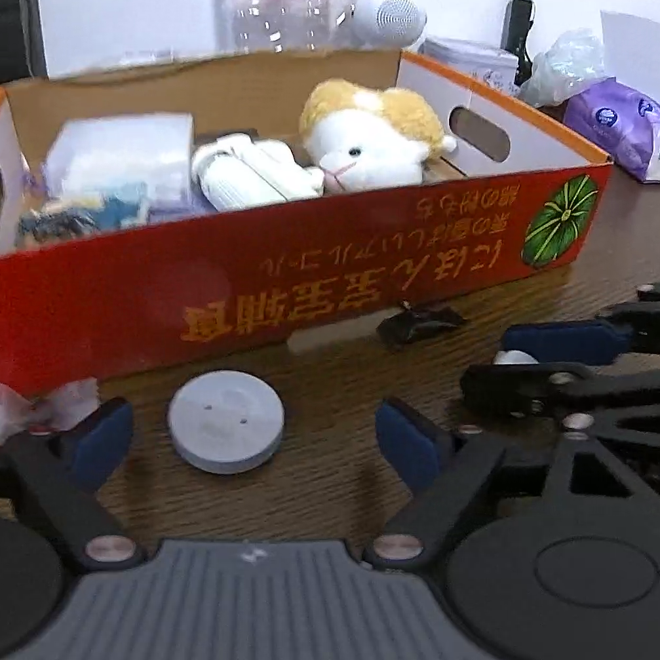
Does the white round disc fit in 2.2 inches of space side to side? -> Yes.
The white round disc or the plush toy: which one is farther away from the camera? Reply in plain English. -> The farther one is the plush toy.
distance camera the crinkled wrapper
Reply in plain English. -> About 6.6 inches.
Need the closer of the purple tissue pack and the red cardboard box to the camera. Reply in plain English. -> The nearer one is the red cardboard box.
